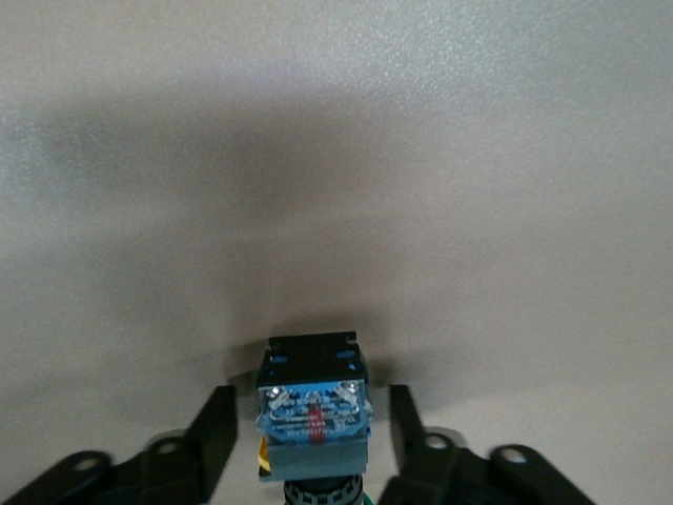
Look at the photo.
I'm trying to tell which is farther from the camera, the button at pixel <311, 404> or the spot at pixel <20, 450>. It's the spot at pixel <20, 450>.
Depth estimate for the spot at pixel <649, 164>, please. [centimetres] The spot at pixel <649, 164> sits about 13.0 cm away.
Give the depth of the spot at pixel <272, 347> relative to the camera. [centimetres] It's 13.9 cm away.
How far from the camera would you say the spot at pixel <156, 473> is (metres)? Its depth is about 0.100 m.
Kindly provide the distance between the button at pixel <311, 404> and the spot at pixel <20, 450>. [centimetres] Close to 12.6 cm.
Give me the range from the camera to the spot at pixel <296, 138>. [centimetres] It's 12.2 cm away.
